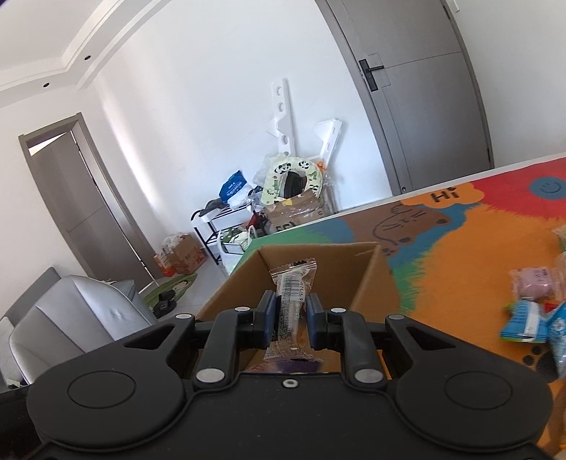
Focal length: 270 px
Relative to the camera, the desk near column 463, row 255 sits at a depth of 293mm.
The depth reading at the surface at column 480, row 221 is 327mm.
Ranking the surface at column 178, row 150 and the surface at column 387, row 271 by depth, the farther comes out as the surface at column 178, row 150.
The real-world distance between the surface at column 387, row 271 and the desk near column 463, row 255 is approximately 152mm.
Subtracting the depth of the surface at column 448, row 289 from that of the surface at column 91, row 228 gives 1932mm.
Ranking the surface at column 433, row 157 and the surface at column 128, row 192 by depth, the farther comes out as the surface at column 128, row 192.
